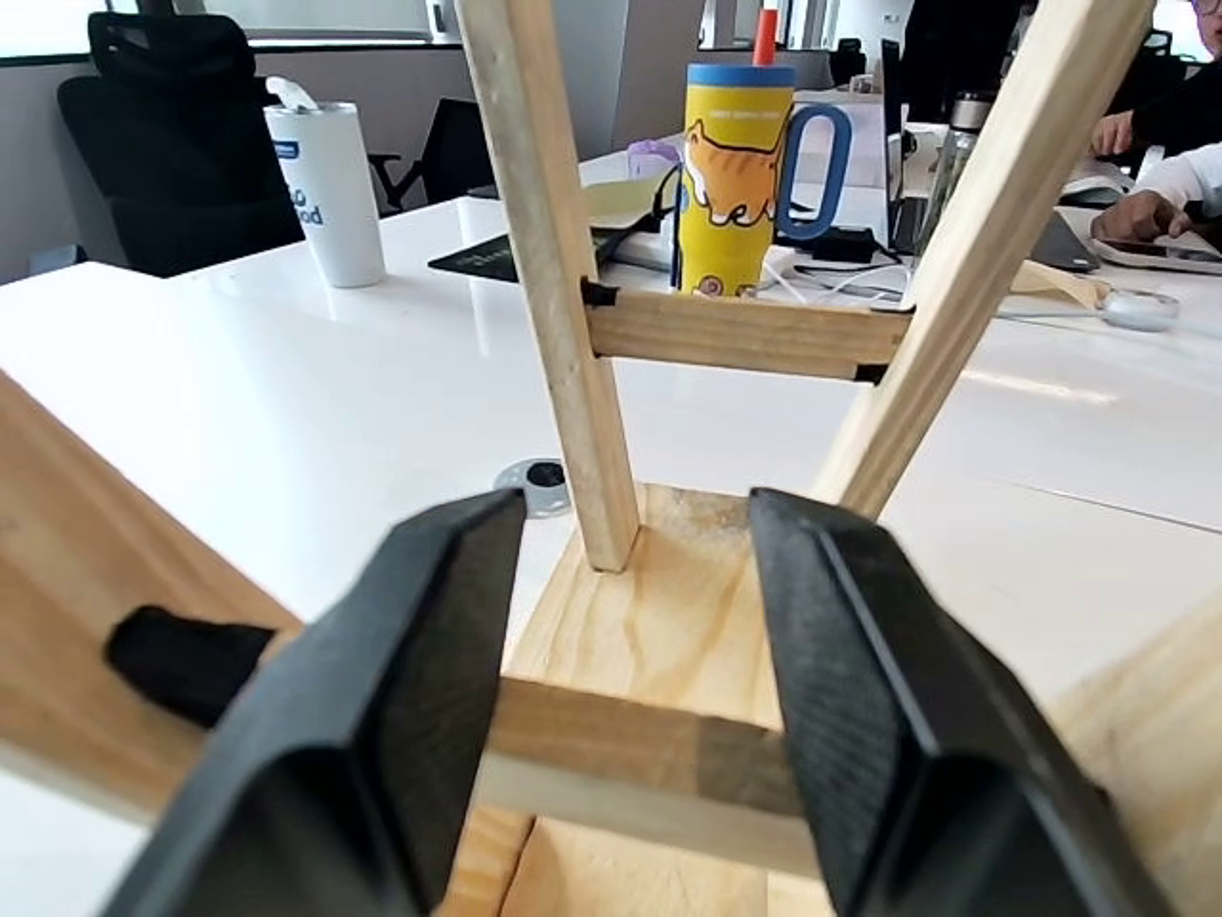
In the real world, how wide is the white tumbler? 83 mm.
Which sits in front relative to the camera, the white tumbler or the yellow cup? The yellow cup.
